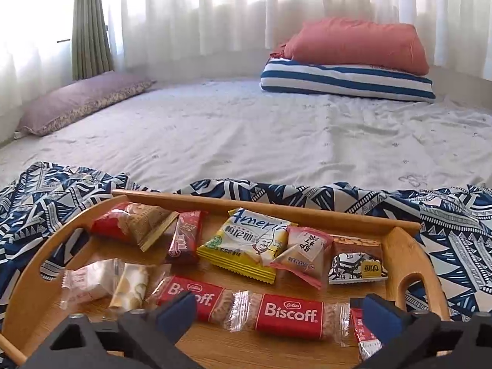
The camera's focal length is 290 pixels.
Depth comparison of the black-and-white pack seen at (357,269) and the pink pillow seen at (357,45): the farther is the pink pillow.
Comparing the red bag with the striped pillow seen at (346,80), the nearer to the camera is the red bag.
When the gold sweet seen at (132,288) and the mauve pillow seen at (84,99) are compared by camera distance, the farther is the mauve pillow.
The dark red bar has a depth from the camera of 27 centimetres.
